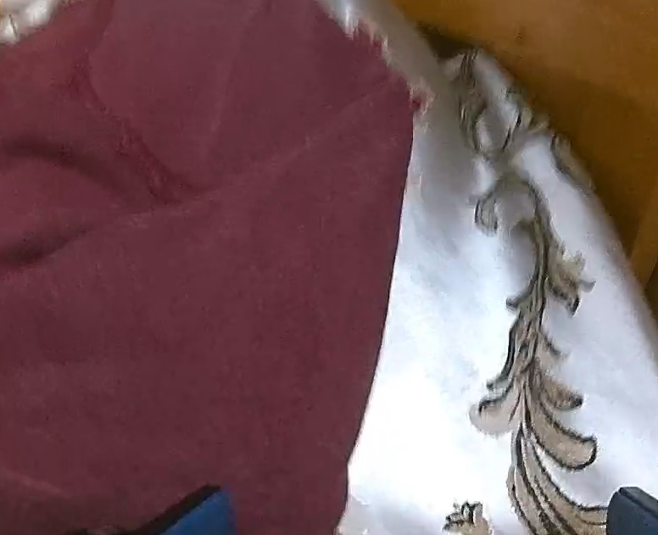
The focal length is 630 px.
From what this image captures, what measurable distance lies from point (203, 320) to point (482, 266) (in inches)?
4.39

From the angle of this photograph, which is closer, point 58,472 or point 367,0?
point 58,472

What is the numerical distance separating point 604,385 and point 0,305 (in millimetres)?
193

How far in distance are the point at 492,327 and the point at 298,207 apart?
0.082 m

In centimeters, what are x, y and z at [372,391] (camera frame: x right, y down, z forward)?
(1.4, 4.1, 20.7)

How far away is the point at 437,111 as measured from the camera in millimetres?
291

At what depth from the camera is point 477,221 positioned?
25.4cm

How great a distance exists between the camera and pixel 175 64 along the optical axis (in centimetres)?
26.3

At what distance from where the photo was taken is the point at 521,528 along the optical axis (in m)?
0.161

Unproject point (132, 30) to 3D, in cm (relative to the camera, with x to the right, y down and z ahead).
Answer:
(-9.5, -11.2, 27.4)

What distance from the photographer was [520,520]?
6.44 inches

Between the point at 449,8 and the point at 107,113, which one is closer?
the point at 107,113

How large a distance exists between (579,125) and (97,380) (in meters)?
0.220

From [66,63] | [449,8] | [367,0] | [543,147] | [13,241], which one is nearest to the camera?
[13,241]

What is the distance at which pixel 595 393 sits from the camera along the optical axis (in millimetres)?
181

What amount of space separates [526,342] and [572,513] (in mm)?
67

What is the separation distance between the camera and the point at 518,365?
206mm

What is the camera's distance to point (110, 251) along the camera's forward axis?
0.631 feet

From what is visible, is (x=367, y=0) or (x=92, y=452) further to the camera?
(x=367, y=0)

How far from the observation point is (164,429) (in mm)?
168

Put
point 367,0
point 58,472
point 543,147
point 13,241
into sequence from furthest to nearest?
point 367,0, point 543,147, point 13,241, point 58,472

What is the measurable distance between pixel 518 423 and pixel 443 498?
0.037 meters

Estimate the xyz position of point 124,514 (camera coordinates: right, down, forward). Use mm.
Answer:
(-54, 61, 147)
